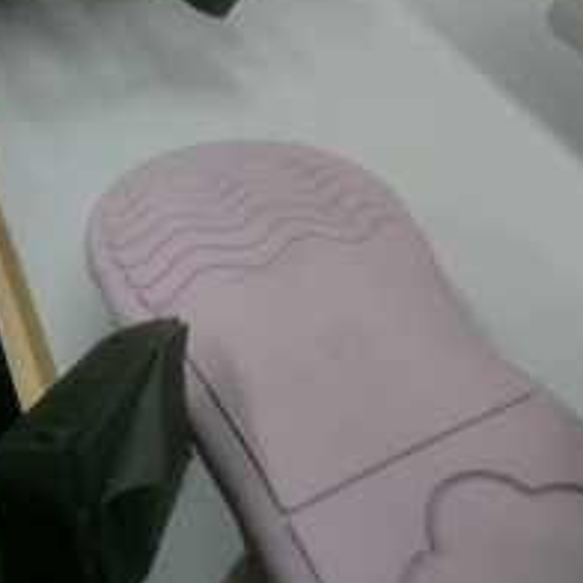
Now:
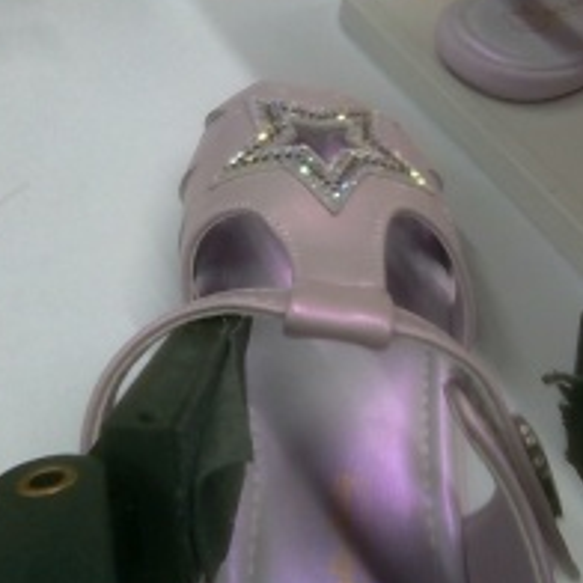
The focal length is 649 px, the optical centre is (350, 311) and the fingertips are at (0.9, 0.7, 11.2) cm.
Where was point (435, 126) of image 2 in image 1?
out of view
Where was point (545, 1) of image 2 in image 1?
out of view
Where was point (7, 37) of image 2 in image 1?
[268, 60]
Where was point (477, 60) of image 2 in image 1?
out of view
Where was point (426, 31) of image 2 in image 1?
out of view
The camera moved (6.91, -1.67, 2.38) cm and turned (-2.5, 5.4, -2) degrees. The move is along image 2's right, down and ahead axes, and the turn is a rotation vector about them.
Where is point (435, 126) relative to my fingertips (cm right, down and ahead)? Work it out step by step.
Match in image 1: out of view, so can't triangulate
Depth ≈ 23.0 cm
Right of the camera = (x - centre x) · depth / focal length = (435 - 350) · 23.0 / 649 = 3.0 cm
Down from the camera = (y - centre y) · depth / focal length = (126 - 311) · 23.0 / 649 = -6.6 cm
From the fingertips = (right, down, depth) - fingertips = (3.0, -6.6, 23.0) - (0.9, 0.7, 11.2) = (2.1, -7.3, 11.8) cm
Between the fingers? no
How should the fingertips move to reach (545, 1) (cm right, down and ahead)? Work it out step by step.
Match in image 1: out of view, so can't triangulate
Depth ≈ 23.7 cm
Right of the camera = (x - centre x) · depth / focal length = (545 - 350) · 23.7 / 649 = 7.1 cm
Down from the camera = (y - centre y) · depth / focal length = (1 - 311) · 23.7 / 649 = -11.3 cm
From the fingertips = (right, down, depth) - fingertips = (7.1, -11.3, 23.7) - (0.9, 0.7, 11.2) = (6.2, -12.0, 12.5) cm
Between the fingers? no
